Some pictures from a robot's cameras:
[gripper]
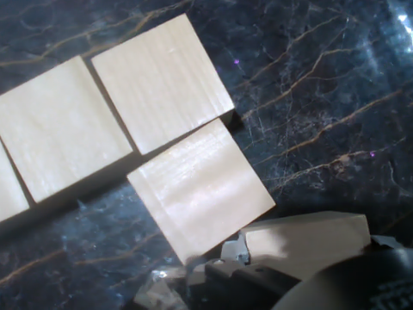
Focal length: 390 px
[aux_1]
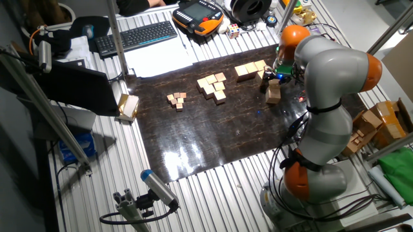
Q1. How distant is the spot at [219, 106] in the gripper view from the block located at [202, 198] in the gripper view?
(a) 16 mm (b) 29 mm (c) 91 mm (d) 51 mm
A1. d

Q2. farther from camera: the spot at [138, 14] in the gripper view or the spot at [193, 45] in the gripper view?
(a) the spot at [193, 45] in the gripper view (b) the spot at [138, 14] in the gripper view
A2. b

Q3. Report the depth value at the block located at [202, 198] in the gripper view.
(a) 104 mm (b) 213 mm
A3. b

